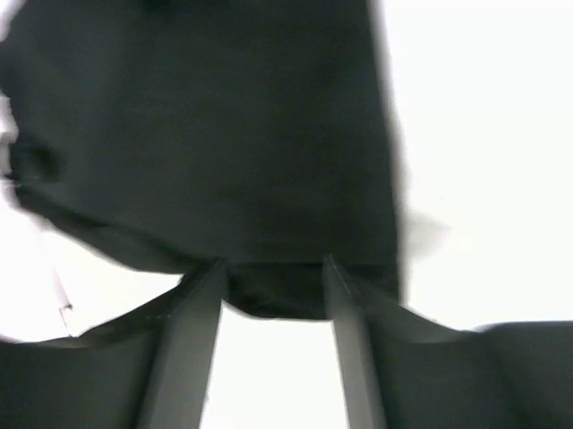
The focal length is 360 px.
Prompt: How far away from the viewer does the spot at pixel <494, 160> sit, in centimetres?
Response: 14.7 cm

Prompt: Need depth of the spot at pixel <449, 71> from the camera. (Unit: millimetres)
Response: 148 mm

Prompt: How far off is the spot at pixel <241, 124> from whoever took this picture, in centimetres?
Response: 18.6 cm

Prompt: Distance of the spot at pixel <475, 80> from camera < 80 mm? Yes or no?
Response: No

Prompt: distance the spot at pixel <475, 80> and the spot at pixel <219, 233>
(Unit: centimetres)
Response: 15.3 cm

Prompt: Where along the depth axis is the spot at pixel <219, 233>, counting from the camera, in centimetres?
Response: 21.5 cm

